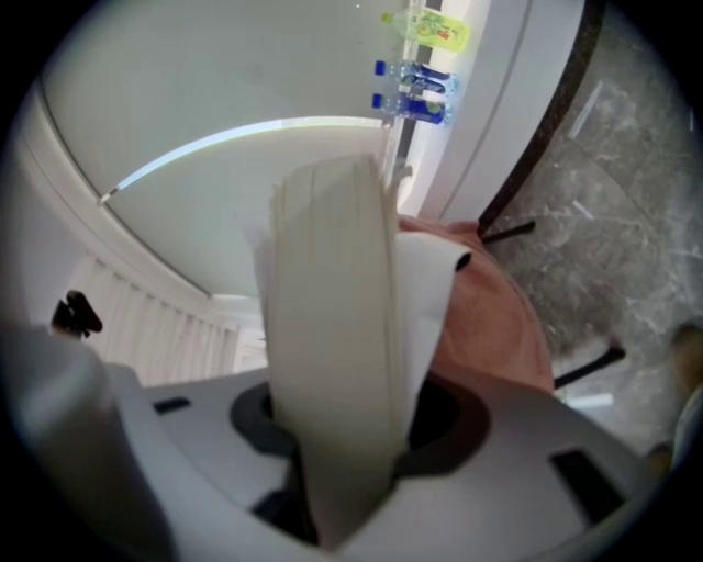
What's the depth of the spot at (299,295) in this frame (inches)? roughly 2.5 in
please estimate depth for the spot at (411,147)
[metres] roughly 0.567 m
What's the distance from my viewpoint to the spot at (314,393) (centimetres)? roughly 5.6 cm
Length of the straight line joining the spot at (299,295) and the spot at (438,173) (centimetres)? roughly 55.5 cm
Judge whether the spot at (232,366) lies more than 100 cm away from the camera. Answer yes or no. yes
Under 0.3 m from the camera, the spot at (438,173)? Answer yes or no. no
